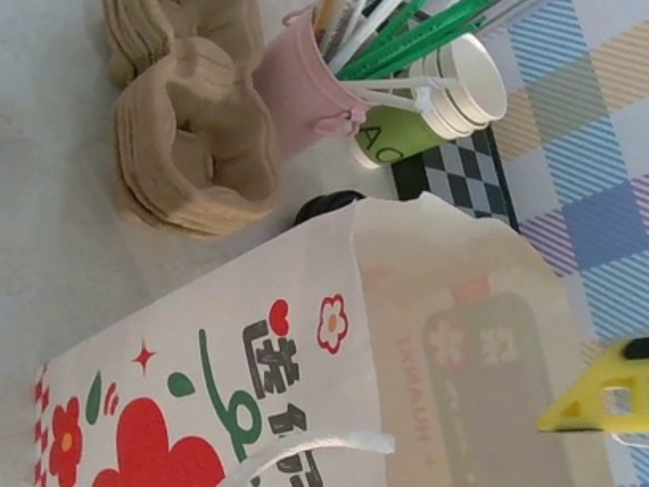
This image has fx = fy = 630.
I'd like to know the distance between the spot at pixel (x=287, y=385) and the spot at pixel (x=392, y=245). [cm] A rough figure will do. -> 7 cm
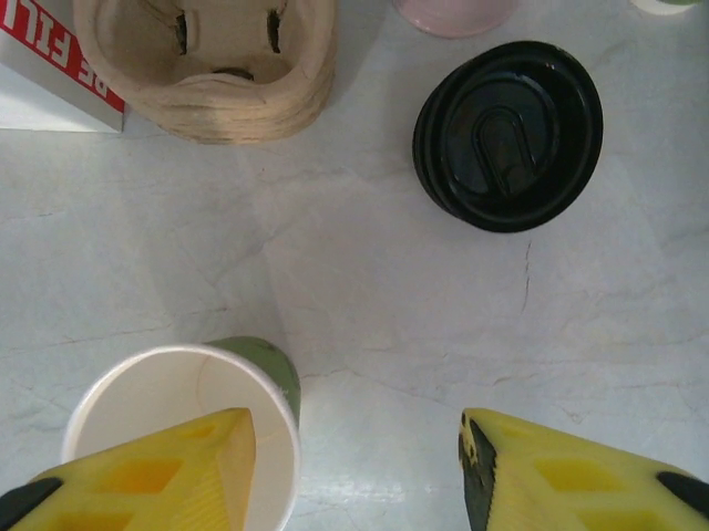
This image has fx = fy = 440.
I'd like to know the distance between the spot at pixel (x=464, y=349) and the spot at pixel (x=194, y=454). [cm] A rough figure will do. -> 22 cm
